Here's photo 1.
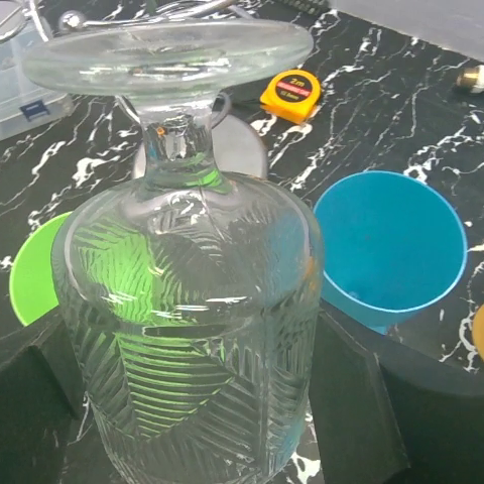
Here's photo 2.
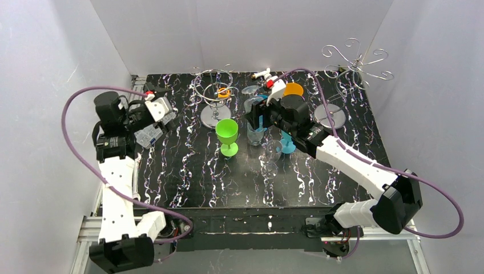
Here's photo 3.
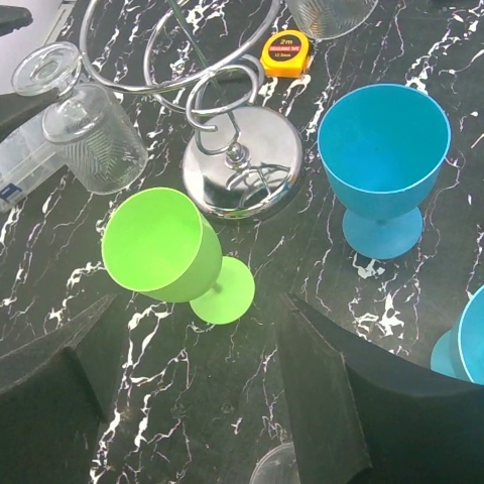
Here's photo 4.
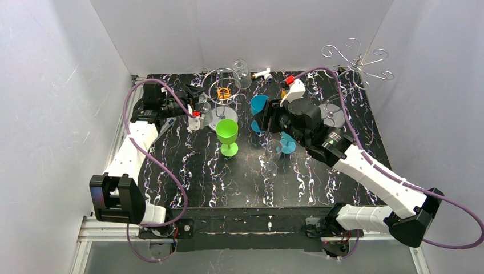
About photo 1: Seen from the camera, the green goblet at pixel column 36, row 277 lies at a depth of 28 cm.
